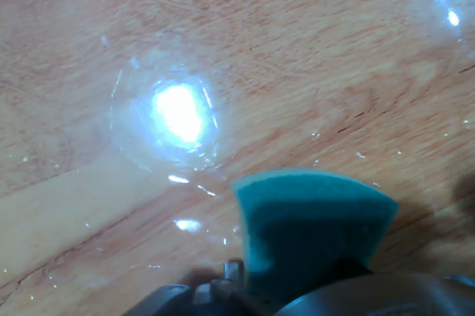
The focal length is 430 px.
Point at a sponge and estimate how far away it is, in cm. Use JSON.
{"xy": [318, 216], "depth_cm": 21.4}
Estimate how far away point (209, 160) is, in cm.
23.1
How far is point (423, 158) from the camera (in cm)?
23.1
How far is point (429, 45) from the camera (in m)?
0.23
